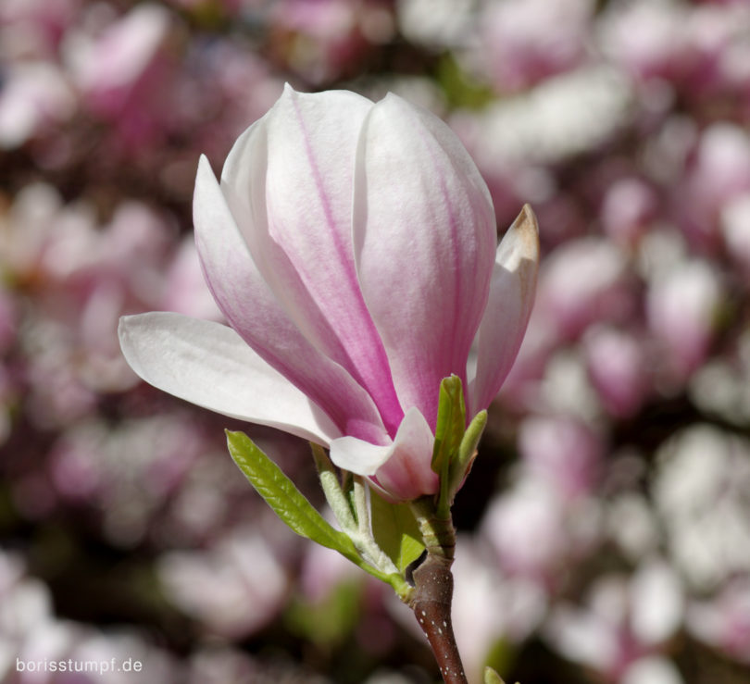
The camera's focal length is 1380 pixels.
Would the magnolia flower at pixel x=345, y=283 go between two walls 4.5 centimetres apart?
no
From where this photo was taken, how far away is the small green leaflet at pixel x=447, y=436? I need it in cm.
I'd estimate 30.5 centimetres.
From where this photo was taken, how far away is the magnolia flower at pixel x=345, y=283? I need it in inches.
Roughly 12.4 inches from the viewpoint.
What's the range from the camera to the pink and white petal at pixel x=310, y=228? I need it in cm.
Maybe 31.1 centimetres.
